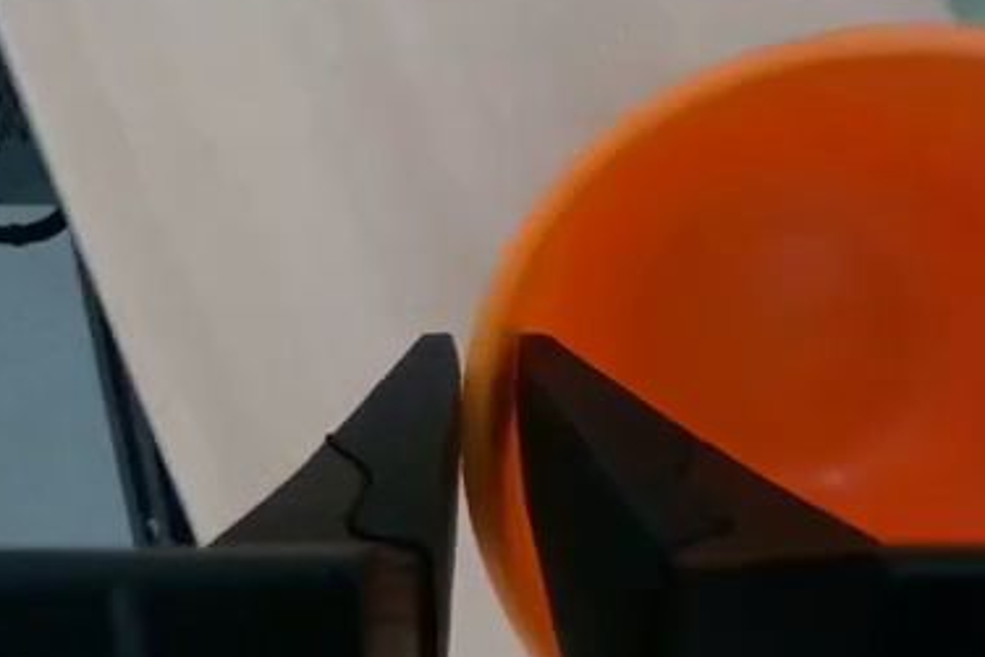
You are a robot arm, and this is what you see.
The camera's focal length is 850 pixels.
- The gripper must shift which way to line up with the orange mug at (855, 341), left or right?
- right
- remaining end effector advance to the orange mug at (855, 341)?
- roughly 34 millimetres
